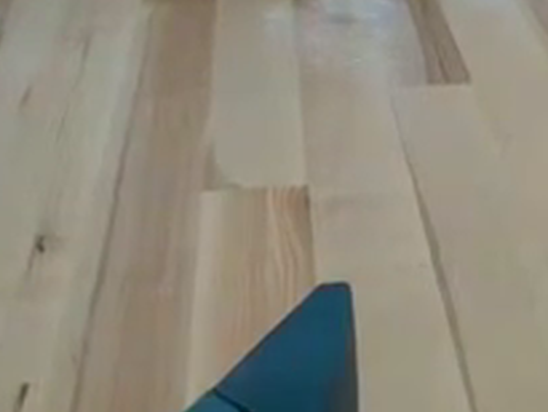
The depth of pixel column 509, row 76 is 43.4 centimeters.
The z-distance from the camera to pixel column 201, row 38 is 48.4 centimeters.
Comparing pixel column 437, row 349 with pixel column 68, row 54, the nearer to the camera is pixel column 437, row 349.
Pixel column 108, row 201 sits 36.7 centimeters from the camera.
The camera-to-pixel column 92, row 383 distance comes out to 29.0 centimeters.
